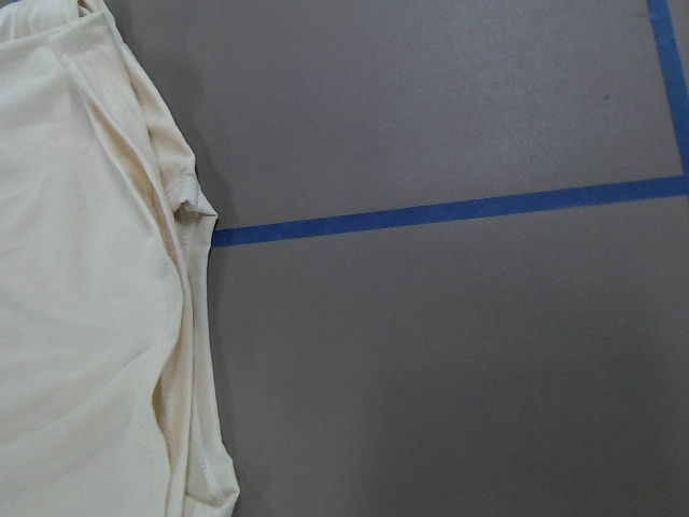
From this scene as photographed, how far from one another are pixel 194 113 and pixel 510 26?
0.623ft

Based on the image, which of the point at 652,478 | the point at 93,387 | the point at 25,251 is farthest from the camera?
the point at 25,251

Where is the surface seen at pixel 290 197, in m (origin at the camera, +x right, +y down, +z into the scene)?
(-0.031, -0.033, 0.280)

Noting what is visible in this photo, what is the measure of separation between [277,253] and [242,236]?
2.3 cm

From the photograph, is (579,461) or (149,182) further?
(149,182)

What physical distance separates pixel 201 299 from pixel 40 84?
0.191 m

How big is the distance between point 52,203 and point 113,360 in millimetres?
107

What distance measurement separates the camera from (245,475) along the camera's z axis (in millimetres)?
256

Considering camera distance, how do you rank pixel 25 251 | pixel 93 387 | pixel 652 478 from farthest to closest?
pixel 25 251
pixel 93 387
pixel 652 478

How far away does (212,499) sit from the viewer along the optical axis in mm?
254

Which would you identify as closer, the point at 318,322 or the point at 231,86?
the point at 318,322

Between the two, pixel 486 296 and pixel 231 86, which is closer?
pixel 486 296

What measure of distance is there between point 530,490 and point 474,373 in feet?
0.190

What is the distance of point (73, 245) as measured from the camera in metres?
0.295

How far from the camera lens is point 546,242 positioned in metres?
0.251

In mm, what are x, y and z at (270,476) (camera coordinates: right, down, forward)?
(-38, 112, 254)

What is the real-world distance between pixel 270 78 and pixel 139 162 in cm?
9.1

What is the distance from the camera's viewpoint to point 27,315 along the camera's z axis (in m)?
0.289

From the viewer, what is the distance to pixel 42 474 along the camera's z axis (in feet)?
0.885

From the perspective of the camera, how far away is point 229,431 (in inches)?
10.33

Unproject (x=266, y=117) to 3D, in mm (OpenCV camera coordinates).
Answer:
(-47, -82, 292)

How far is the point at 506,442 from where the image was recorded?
23.7 cm

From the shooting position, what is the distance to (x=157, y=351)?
0.878 ft
